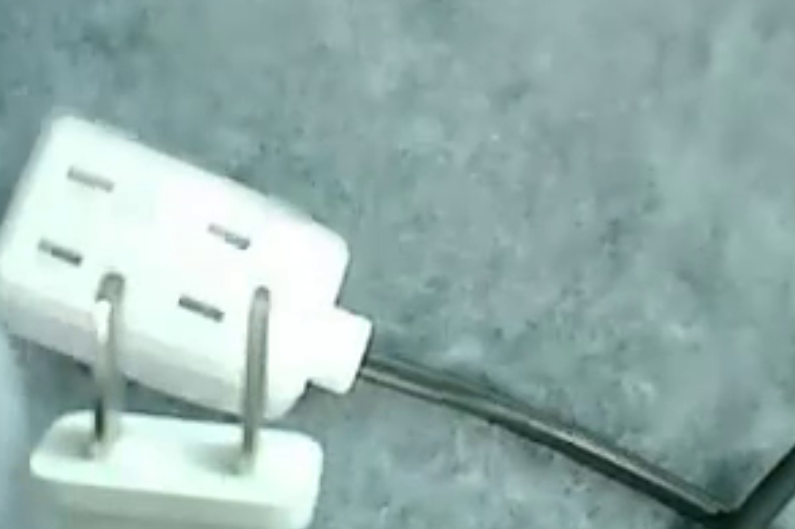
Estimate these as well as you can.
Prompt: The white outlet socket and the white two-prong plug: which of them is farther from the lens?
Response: The white outlet socket.

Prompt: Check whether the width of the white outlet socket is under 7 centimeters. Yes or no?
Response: Yes.

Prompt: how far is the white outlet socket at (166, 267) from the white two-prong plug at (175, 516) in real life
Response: ~8.1 centimeters.

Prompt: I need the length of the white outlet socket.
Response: ~5.6 centimeters.

